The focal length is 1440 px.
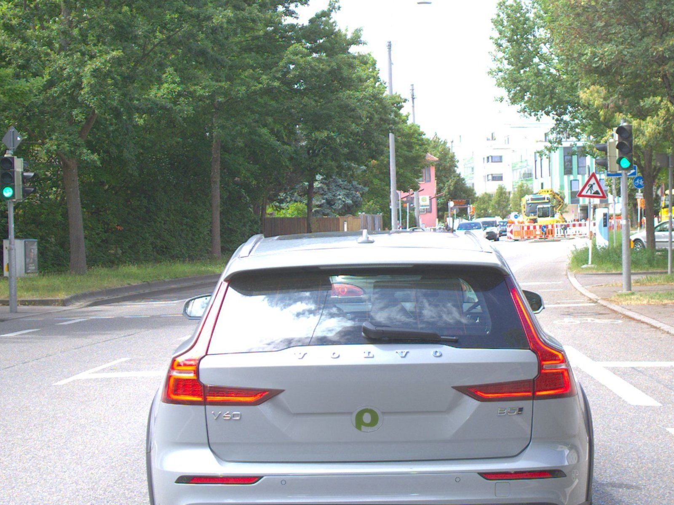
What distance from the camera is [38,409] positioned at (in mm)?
13088

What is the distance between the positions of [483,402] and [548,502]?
444mm

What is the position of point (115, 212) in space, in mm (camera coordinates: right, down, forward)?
(-7729, -1384, 50386)

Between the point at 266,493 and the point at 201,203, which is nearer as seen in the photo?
the point at 266,493

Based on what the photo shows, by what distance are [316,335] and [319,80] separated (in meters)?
41.6

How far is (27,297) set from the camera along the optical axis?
99.3 feet

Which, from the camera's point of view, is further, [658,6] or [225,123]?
[225,123]

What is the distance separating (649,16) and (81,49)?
16.3 meters

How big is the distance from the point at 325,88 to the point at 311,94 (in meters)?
0.93

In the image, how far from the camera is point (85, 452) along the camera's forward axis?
33.4 ft

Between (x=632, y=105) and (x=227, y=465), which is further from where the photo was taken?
(x=632, y=105)

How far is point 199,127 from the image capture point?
5175 centimetres

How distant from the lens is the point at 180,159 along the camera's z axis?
53566 mm

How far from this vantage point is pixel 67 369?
17038 mm

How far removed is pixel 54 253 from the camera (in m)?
46.9

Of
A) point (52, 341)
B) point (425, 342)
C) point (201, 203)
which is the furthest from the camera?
point (201, 203)

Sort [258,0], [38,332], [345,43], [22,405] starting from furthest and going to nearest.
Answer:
1. [345,43]
2. [258,0]
3. [38,332]
4. [22,405]

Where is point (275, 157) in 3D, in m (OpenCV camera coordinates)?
(-2.69, -4.17, 63.42)

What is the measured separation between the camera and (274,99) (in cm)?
5548

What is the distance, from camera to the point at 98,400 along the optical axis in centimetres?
1345

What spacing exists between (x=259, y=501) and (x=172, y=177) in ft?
159

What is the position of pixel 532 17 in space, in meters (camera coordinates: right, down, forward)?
(5.55, -6.60, 40.90)

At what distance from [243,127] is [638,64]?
82.7 ft
